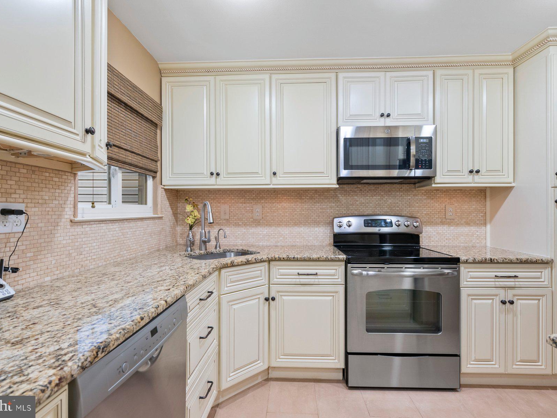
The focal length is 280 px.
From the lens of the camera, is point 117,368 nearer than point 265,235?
Yes

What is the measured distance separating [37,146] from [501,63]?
9.36 feet

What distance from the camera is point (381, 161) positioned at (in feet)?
6.91

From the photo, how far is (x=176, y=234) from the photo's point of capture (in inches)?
99.6

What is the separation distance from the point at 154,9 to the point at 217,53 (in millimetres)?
531

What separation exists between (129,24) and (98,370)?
6.32ft

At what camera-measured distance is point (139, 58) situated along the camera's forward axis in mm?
1929

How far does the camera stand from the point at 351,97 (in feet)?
7.11

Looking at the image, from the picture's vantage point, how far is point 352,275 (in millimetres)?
1880

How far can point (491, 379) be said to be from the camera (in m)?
1.93

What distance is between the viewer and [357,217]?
2.38m

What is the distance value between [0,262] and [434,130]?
2.52 m

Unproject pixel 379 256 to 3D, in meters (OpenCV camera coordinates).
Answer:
(0.69, 0.32, 1.90)

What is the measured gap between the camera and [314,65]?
7.14 feet

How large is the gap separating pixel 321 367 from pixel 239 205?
142 cm

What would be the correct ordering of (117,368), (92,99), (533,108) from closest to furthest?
1. (117,368)
2. (92,99)
3. (533,108)

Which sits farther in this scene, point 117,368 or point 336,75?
point 336,75

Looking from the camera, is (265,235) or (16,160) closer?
(16,160)

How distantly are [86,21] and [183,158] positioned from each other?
1261 mm

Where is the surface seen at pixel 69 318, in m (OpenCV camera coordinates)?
(-0.60, 0.31, 0.81)

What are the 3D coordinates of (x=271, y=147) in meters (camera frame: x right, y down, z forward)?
(-0.06, -0.48, 2.20)

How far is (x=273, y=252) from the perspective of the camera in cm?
205

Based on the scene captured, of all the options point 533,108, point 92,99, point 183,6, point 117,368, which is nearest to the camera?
point 117,368
